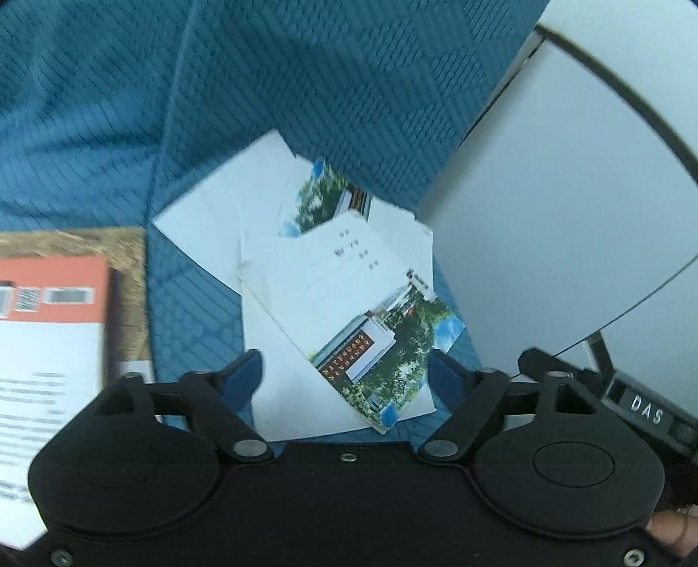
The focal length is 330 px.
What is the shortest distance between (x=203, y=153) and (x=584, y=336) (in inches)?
19.28

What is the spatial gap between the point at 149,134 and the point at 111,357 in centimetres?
26.0

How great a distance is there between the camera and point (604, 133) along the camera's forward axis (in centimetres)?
28.0

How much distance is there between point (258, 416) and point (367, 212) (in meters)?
0.277

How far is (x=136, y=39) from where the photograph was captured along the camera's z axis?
0.224m

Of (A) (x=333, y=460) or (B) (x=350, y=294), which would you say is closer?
(A) (x=333, y=460)

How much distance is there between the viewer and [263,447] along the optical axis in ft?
0.203

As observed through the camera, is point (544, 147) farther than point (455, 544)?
Yes

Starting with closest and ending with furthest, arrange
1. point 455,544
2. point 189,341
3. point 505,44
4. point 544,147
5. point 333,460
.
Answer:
point 455,544, point 333,460, point 189,341, point 505,44, point 544,147

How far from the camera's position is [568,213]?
1.120 ft

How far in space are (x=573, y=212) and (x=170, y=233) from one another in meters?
0.446

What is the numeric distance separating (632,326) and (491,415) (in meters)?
0.342

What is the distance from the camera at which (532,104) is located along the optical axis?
1.194 ft

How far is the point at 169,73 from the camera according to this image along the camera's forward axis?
264mm

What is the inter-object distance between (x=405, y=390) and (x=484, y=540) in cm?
25.9

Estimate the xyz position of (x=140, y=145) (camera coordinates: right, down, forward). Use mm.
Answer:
(-246, -159, 311)

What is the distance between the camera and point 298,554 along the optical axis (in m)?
0.036

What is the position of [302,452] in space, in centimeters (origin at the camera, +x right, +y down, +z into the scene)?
(-1.0, 3.6, 6.2)

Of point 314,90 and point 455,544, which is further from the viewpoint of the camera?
point 314,90

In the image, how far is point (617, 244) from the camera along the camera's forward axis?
0.935 ft

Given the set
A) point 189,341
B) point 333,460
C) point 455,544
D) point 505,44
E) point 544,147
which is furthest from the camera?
point 544,147

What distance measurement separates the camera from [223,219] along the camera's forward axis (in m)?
0.310

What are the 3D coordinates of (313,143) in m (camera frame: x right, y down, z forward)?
(-0.043, -0.163, 0.376)
